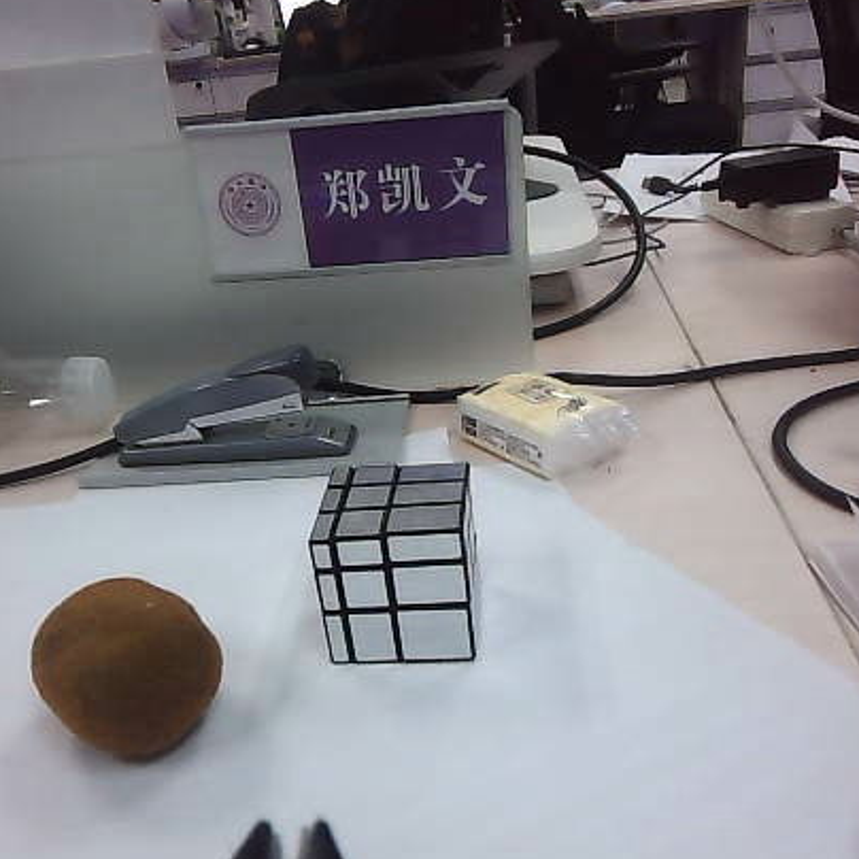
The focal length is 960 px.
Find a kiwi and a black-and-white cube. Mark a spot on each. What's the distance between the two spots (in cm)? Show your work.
Kiwi: at (128, 668), depth ≈ 32.8 cm
Black-and-white cube: at (394, 560), depth ≈ 35.4 cm
Difference in the image plane ≈ 9.7 cm
Depth difference = 35.4 - 32.8 = 2.6 cm
Total distance = √(difference in the image plane² + depth difference²) = √(9.7² + 2.6²) = 10.0 cm
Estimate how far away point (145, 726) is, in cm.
32.9
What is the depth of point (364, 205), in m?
0.56
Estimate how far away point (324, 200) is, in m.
0.56
